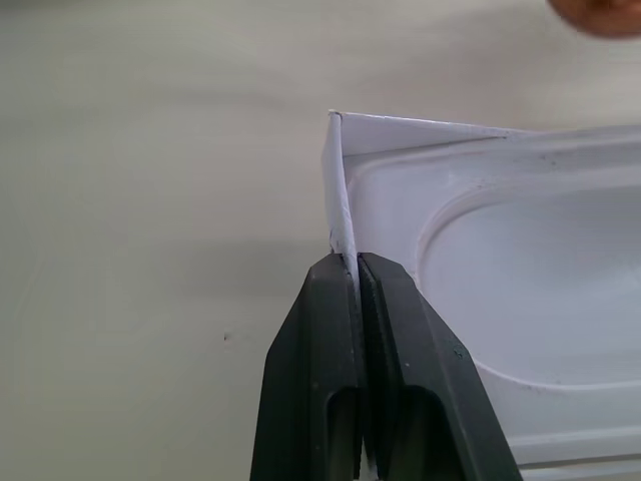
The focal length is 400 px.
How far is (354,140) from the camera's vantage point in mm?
114

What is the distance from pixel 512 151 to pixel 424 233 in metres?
0.044

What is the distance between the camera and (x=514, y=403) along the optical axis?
0.090 metres

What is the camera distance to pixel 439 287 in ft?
0.363

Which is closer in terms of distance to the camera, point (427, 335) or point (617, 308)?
point (427, 335)

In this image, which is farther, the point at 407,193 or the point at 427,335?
the point at 407,193

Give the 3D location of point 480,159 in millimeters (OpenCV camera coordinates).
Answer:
(53, -26, 127)

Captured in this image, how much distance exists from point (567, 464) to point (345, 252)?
0.067 m

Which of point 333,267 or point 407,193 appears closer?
point 333,267

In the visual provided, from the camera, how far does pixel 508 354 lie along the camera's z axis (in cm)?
9.8

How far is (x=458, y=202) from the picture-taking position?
12.2 cm

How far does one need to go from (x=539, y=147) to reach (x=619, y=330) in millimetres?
60

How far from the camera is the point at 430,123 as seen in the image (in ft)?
0.396

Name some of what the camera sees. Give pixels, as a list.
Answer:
- recessed white insert (541, 260)

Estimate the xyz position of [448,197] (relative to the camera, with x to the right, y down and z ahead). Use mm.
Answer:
(41, -13, 121)

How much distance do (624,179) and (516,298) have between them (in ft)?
0.212

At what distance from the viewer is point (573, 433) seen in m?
0.087

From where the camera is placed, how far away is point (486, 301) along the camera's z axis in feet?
0.358
